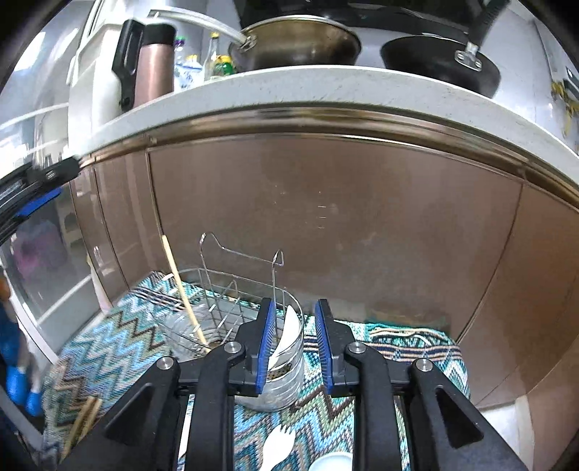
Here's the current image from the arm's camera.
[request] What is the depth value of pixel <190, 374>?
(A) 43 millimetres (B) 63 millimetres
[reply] B
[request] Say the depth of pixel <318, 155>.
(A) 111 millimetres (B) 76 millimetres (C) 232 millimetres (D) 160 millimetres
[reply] C
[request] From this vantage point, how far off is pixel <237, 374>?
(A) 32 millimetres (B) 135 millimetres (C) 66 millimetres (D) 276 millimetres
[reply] C
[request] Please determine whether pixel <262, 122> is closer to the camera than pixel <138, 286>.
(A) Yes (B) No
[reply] A
